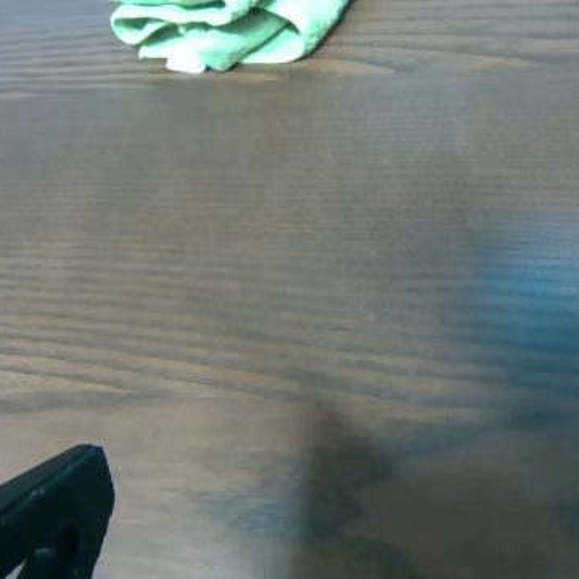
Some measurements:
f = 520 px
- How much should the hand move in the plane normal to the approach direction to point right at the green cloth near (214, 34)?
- 7.1 centimeters to the left; 7.3 centimeters up.
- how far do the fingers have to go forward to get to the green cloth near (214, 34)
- Approximately 24.5 centimeters.
